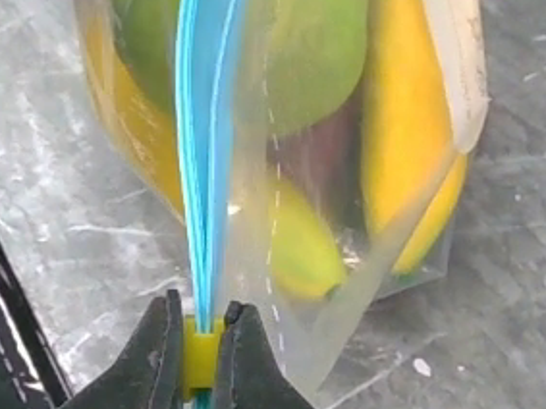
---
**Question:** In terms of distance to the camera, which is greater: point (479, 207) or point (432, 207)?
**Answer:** point (479, 207)

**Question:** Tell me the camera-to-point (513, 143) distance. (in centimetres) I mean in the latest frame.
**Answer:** approx. 36.1 centimeters

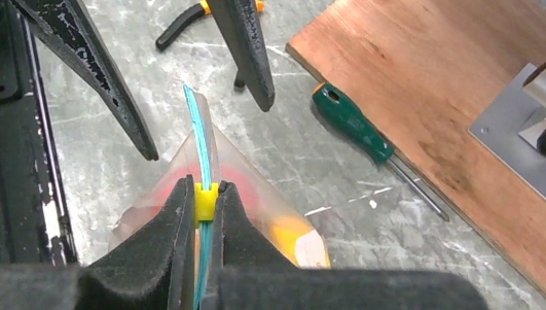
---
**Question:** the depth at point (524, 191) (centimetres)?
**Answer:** approx. 41.0 centimeters

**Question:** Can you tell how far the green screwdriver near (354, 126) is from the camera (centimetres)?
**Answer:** approx. 39.8 centimeters

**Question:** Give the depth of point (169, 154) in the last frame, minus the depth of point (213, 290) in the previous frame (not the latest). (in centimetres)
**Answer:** 25.3 centimeters

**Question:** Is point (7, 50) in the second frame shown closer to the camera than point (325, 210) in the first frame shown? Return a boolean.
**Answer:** false

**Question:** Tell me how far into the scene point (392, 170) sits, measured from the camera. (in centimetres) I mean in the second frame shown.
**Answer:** approx. 41.3 centimeters

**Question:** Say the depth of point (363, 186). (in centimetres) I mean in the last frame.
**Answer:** approx. 40.5 centimeters

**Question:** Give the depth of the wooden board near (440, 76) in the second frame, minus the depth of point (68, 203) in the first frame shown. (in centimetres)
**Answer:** 6.5 centimeters

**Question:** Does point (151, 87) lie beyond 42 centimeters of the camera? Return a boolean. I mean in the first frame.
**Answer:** false

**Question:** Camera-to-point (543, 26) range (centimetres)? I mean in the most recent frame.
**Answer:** approx. 46.2 centimeters

